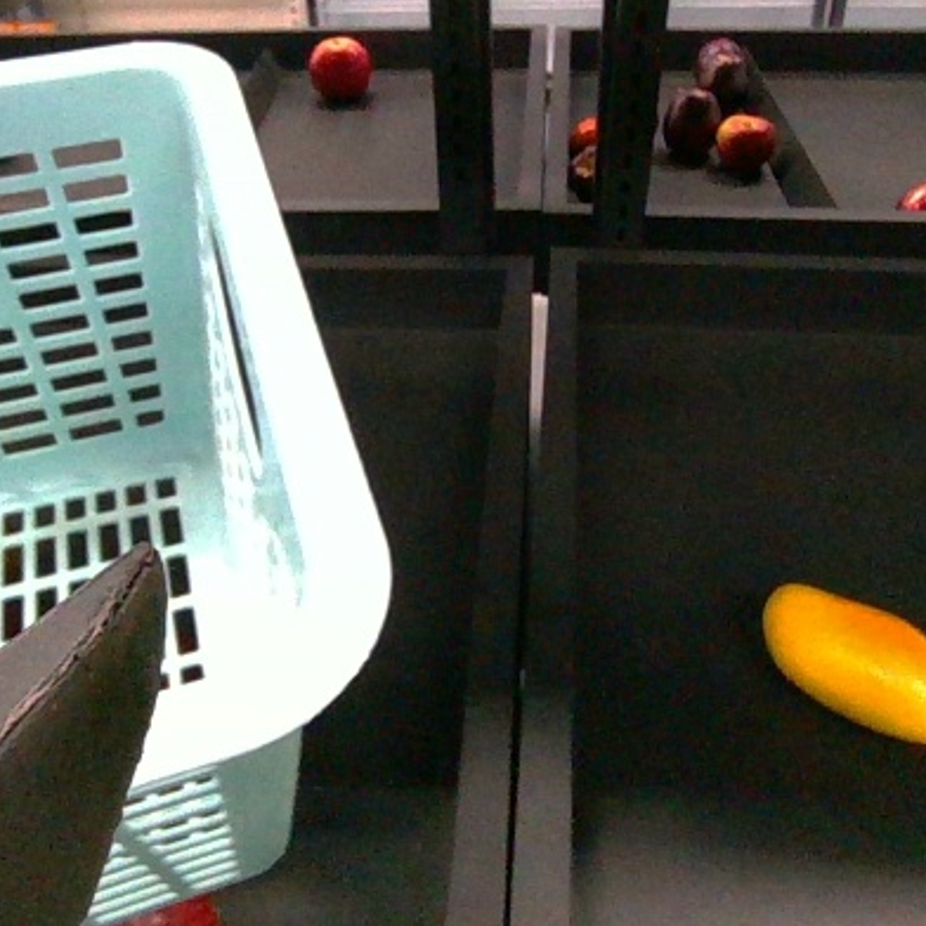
The basket at x=17, y=350 is located 14.2 in from the end effector's fingertips.
